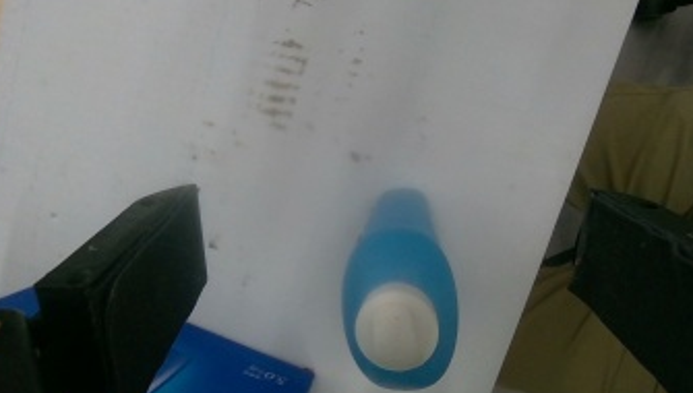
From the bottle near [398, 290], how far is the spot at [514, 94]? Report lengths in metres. About 0.223 metres.
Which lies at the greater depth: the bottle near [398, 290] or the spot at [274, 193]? The spot at [274, 193].
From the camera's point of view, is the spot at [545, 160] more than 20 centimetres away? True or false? True.
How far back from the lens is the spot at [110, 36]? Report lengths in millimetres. About 377 millimetres.
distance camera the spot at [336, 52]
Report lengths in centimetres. About 35.2 centimetres.
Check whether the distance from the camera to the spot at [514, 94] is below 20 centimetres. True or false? False.
